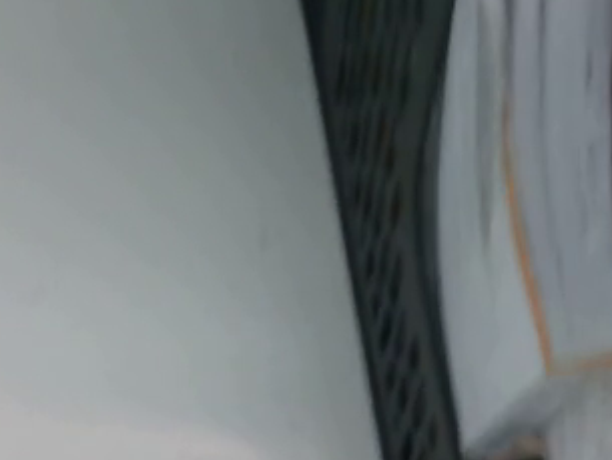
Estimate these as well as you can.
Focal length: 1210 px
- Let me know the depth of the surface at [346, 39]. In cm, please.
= 44
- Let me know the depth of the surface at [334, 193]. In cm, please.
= 49
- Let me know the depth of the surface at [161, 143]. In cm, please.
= 49
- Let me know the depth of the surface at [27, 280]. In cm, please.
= 46
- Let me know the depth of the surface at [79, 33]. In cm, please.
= 49
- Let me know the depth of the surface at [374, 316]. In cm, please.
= 45
